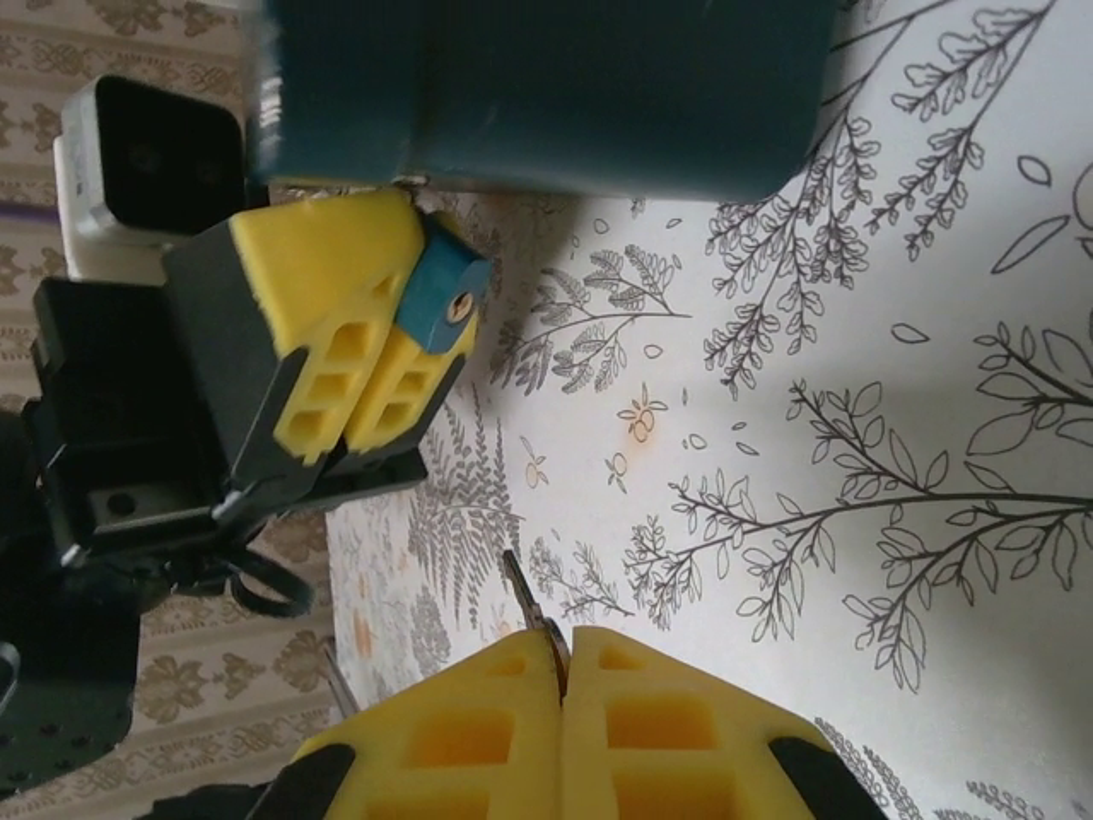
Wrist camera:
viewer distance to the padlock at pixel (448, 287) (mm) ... 140
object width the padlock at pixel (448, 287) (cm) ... 1.6
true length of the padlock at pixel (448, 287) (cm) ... 2.5
